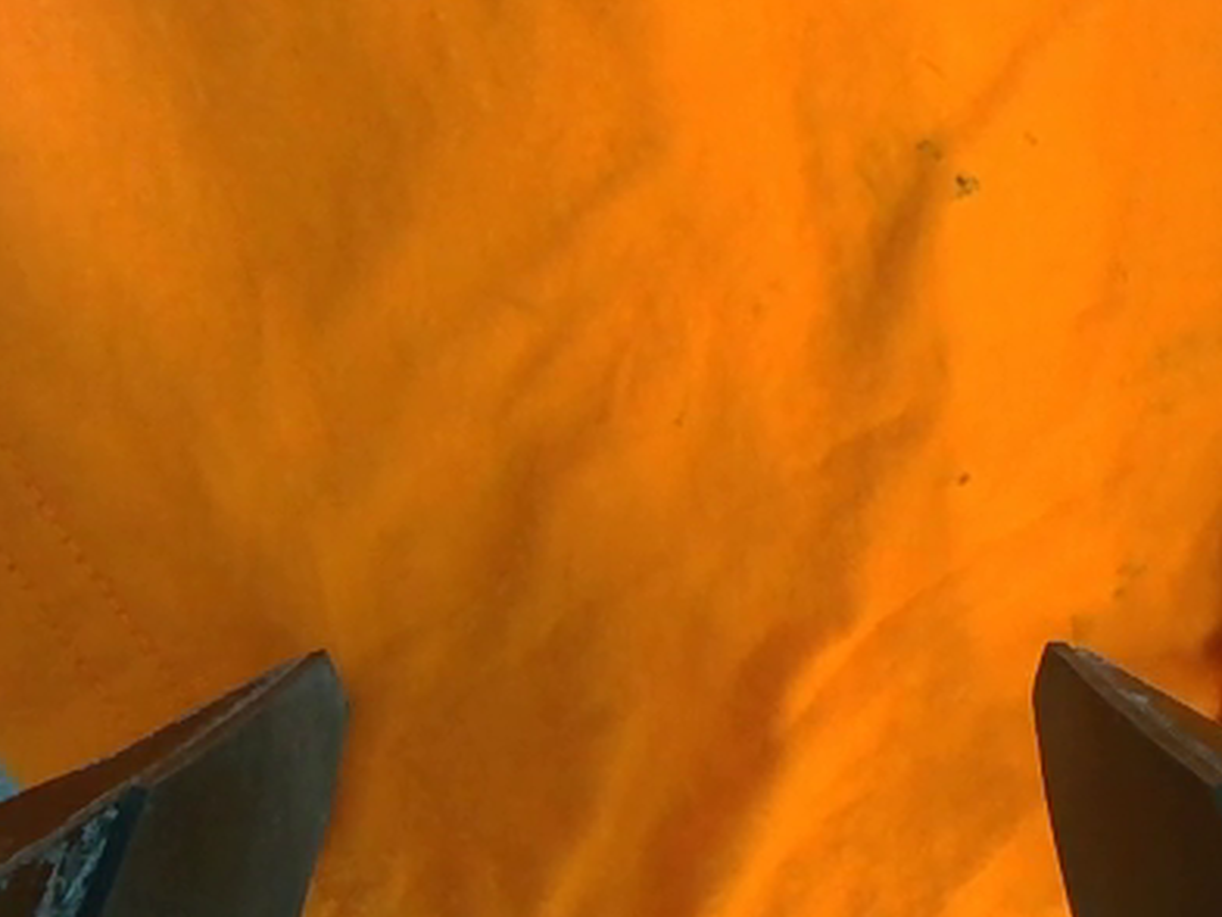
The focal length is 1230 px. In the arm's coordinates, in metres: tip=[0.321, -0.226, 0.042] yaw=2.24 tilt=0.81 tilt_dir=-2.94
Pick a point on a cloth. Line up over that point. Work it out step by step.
Cloth: at (662, 269)
Spot straight below the gripper: (602, 632)
Gap right in the picture ≈ 0.009 m
Gap up in the picture ≈ 0.050 m
Picture right, in the arm's axes = (cos(yaw), sin(yaw)) = (cos(2.24), sin(2.24)) = (-0.620, 0.784)
Picture up, in the arm's axes = (-sin(yaw), cos(yaw)) = (-0.784, -0.620)
Move = gap right * picture right + gap up * picture up = 0.009 * (-0.620, 0.784) + 0.050 * (-0.784, -0.620) = (-0.045, -0.024) m
New position = tip + move = (0.321, -0.226) + (-0.045, -0.024) = (0.276, -0.250) m
Distance to move = sqrt((-0.045)^2 + (-0.024)^2) = 0.051 m
Already lined up (within 0.02 m)? 0.051 >= 0.02, so no
